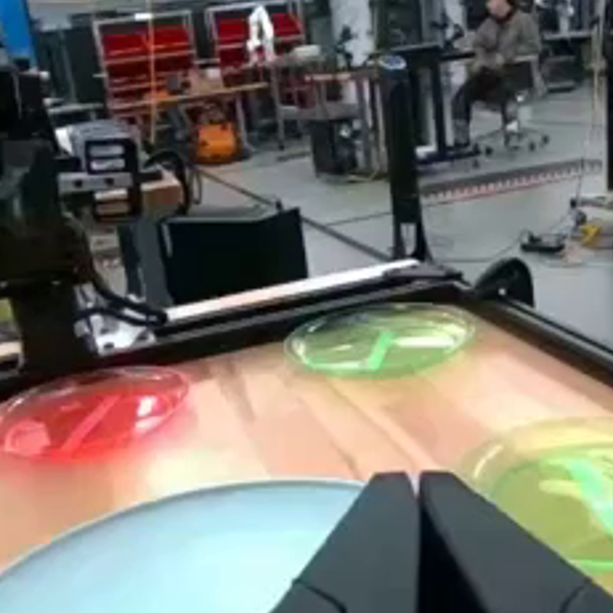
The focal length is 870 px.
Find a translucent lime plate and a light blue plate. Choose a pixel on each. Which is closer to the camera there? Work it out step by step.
Translucent lime plate: at (388, 340), depth ≈ 71.2 cm
Light blue plate: at (123, 609), depth ≈ 40.4 cm
Compare the depths: 40.4 < 71.2
Closer: light blue plate
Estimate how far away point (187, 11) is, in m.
4.728
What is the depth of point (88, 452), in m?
0.589
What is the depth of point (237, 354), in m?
0.748
